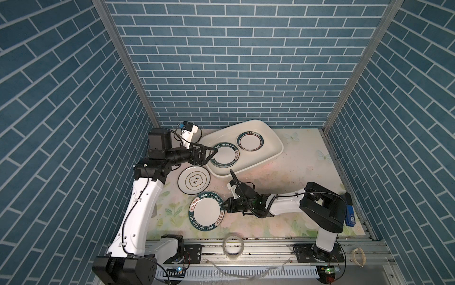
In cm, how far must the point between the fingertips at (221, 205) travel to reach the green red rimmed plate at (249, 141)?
47.4
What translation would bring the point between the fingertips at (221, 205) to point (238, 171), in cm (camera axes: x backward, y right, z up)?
-6.4, 8.3, 15.6
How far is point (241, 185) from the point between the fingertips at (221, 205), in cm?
20.7
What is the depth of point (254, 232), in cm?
81.2
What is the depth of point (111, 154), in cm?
78.7
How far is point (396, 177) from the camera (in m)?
0.72
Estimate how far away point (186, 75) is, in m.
0.96
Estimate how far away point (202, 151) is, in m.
0.59
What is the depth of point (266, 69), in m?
0.94
